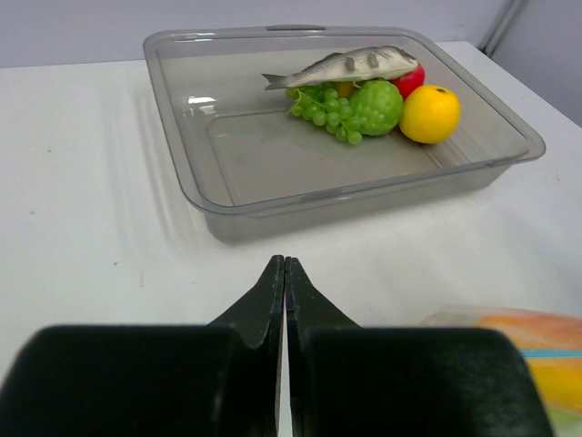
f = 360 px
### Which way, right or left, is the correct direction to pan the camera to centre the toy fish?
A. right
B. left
A

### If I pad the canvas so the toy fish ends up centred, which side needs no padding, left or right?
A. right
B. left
B

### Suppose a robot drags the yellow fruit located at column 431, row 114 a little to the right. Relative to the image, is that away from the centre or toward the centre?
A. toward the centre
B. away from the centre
B

